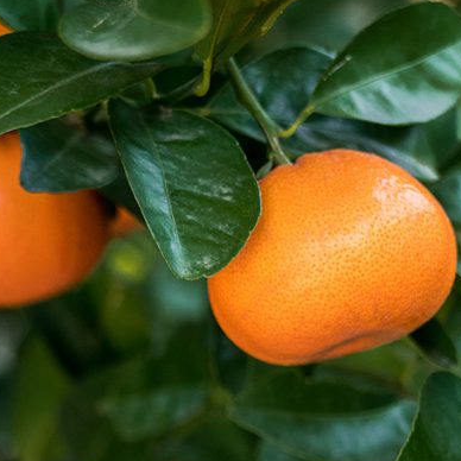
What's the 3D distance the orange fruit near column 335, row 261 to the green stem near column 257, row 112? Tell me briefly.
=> roughly 0.057 m
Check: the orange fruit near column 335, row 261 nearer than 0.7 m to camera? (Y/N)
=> Y
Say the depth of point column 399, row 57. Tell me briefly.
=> Close to 0.459 m.
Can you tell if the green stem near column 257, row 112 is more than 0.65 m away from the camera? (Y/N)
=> N
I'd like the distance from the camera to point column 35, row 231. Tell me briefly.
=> It's about 0.468 m away.
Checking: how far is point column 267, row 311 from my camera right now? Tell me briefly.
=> 0.398 m or so.
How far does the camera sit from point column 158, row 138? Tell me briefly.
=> Point column 158, row 138 sits about 0.426 m away.
